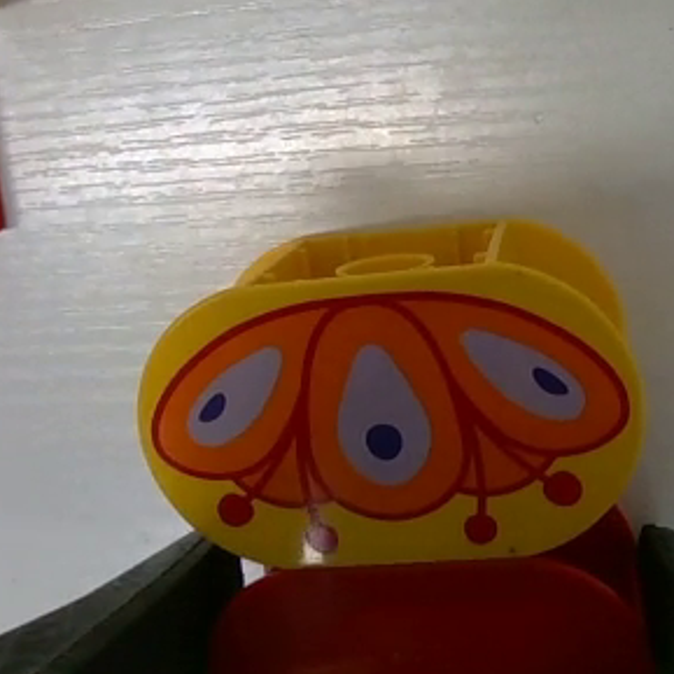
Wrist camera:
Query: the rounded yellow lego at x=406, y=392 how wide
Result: Approximately 61 mm.
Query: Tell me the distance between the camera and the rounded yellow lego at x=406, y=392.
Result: Approximately 109 mm.
